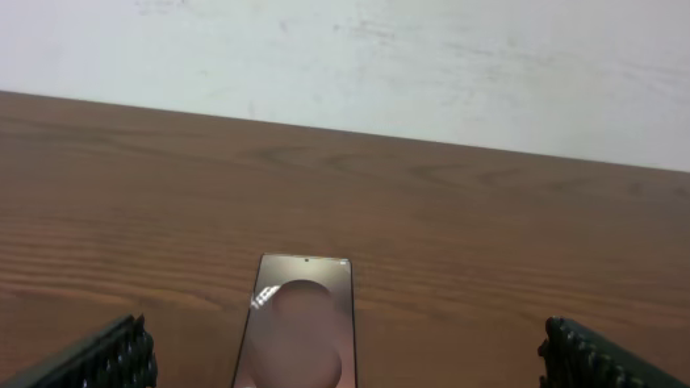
Counting only the direction the gripper points, the phone @ (300,334) is ahead of the jaw tips by 0.156 meters.
Compared with the jaws, the phone @ (300,334) is off to the left.
